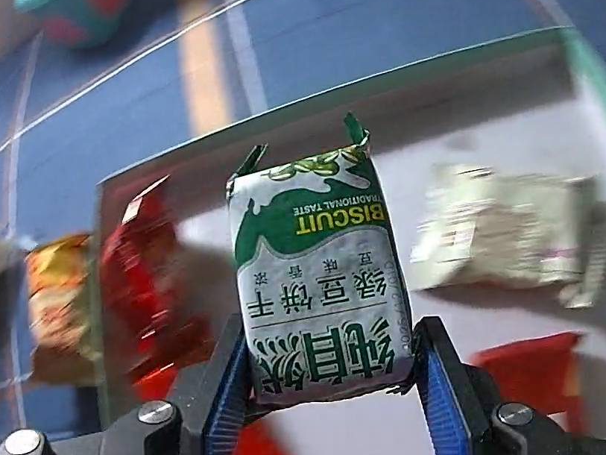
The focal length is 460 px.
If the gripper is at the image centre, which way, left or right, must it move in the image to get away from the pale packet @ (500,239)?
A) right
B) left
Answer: B
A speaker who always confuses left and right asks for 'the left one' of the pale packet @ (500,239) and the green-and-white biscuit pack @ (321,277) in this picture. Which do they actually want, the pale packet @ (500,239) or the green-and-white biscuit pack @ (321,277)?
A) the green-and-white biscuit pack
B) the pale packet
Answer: B
